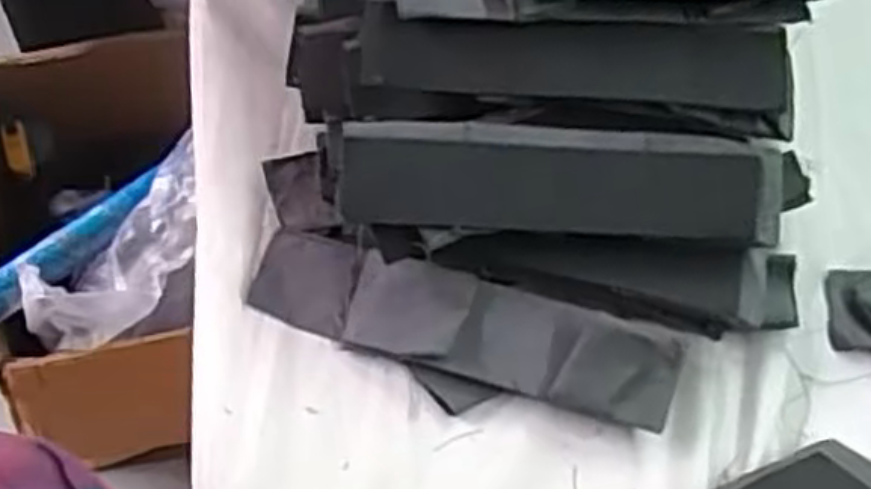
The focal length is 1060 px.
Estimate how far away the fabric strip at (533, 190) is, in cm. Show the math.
Edge pixels: (340, 169), (782, 193)
True span: about 19.4 cm
Span in the image = sqrt((782 - 340)^2 + (193 - 169)^2) = 443 px
Distance = focal length * true span / span in the image = 1060 * 19.4 / 443 = 46.4 cm
